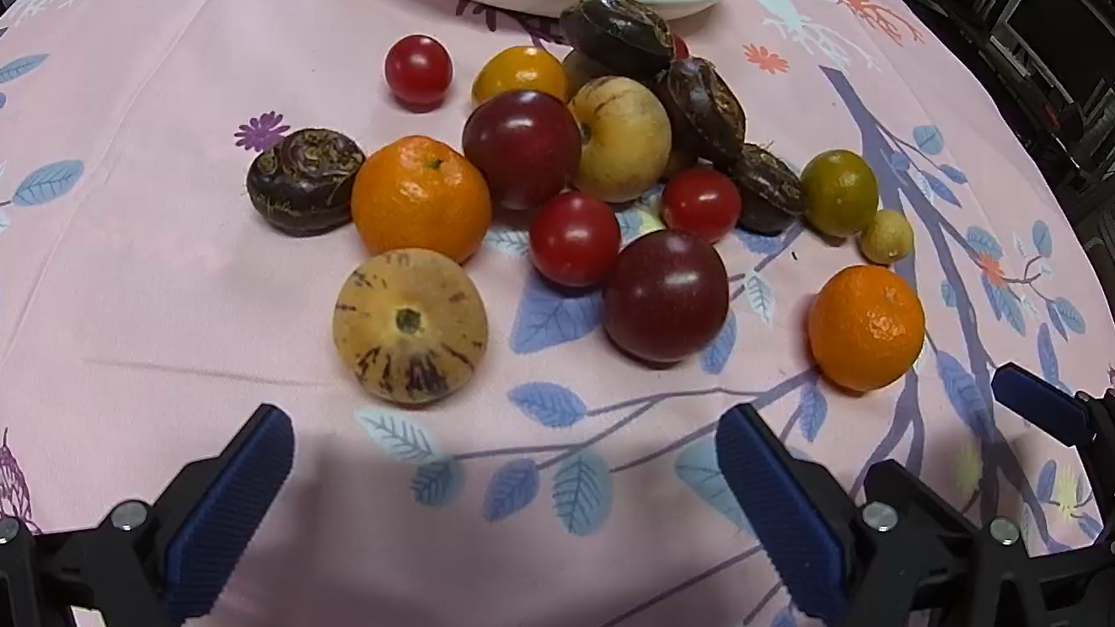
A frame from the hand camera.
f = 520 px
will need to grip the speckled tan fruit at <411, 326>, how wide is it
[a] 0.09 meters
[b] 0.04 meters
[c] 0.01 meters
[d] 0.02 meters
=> b
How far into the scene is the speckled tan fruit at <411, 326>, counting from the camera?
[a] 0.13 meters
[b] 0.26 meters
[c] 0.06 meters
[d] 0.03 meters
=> a
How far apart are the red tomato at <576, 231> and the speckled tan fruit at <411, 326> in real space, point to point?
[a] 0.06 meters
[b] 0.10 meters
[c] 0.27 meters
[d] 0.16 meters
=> a
